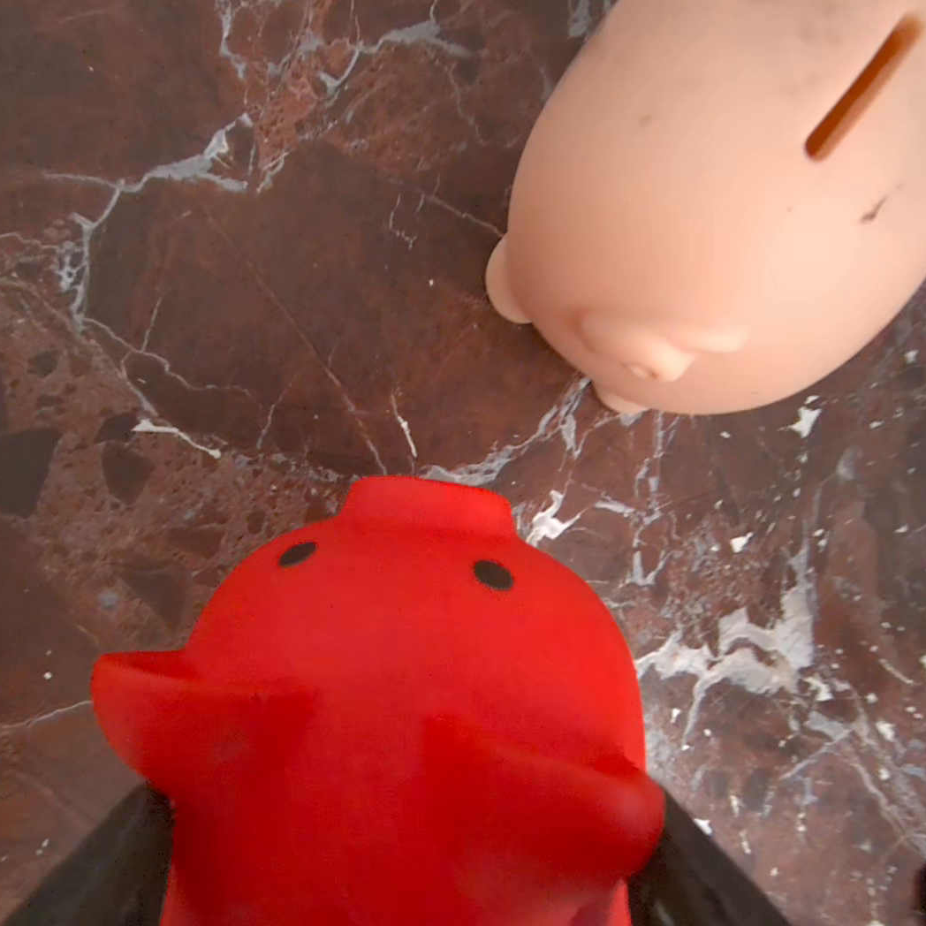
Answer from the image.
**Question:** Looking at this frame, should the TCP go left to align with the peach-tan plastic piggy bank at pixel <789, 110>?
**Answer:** nope

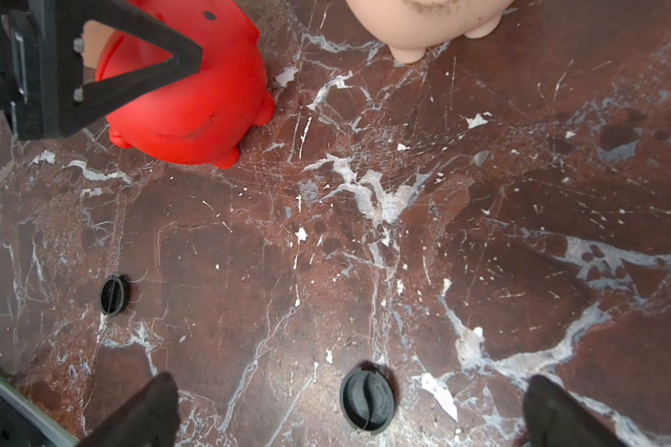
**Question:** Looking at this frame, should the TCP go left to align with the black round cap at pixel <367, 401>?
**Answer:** nope

